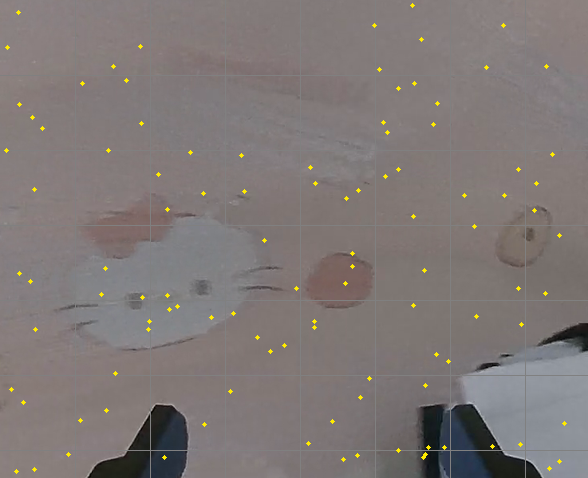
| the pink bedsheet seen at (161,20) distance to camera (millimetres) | 309 |
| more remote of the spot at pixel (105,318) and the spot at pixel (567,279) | spot at pixel (567,279) |
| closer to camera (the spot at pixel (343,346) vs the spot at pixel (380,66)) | spot at pixel (380,66) |
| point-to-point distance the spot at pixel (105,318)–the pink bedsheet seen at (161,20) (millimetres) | 256 |
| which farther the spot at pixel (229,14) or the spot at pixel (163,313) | spot at pixel (163,313) |
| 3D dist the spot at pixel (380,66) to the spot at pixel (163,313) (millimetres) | 288 |
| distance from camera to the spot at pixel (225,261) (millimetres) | 432 |
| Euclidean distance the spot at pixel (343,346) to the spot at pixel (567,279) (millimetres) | 295 |
